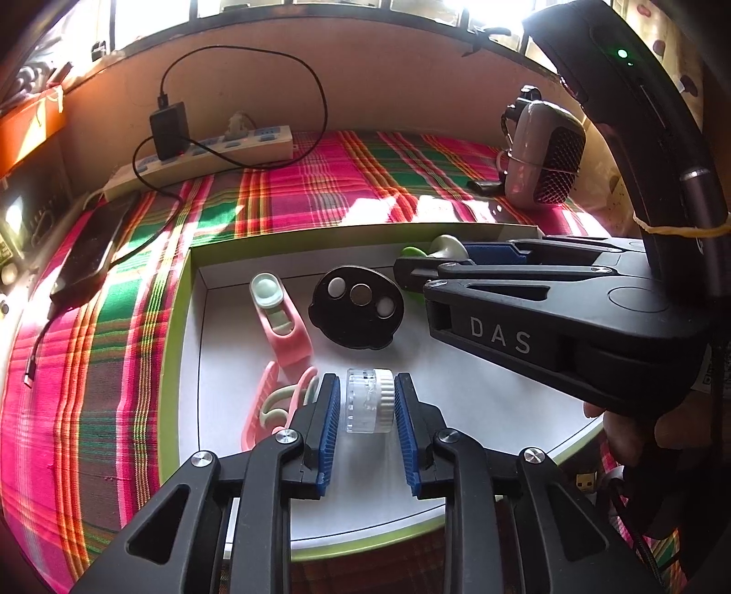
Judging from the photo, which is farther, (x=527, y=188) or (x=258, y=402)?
(x=527, y=188)

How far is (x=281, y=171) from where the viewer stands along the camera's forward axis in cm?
26.6

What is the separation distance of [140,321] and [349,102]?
40.5cm

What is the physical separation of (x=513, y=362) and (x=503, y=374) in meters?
0.095

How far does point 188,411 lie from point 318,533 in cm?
7.7

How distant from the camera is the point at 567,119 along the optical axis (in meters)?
0.186

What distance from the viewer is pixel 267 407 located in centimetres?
10.7

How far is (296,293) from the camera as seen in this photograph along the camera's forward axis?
162 mm

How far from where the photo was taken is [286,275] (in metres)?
0.164

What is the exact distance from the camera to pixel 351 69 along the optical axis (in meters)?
0.301

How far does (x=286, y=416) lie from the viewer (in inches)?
4.13

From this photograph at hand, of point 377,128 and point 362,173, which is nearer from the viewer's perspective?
point 362,173

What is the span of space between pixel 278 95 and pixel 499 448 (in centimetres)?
46.8

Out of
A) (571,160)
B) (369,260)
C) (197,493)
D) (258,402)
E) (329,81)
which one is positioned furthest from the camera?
(329,81)

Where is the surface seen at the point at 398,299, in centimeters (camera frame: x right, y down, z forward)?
(1.7, -0.6, 14.3)

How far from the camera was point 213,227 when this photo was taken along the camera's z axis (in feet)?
0.646

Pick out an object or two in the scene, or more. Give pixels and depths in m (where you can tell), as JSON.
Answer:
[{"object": "power strip", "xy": [202, 156], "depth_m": 0.245}, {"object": "small mesh-fronted heater", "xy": [543, 151]}, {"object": "black disc", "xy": [356, 313], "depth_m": 0.138}, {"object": "spool", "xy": [438, 246], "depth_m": 0.165}, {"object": "phone", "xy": [91, 256]}, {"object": "ribbed white cap", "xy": [386, 401], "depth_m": 0.104}]

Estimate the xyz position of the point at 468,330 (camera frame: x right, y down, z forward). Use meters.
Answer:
(0.028, 0.005, 0.073)
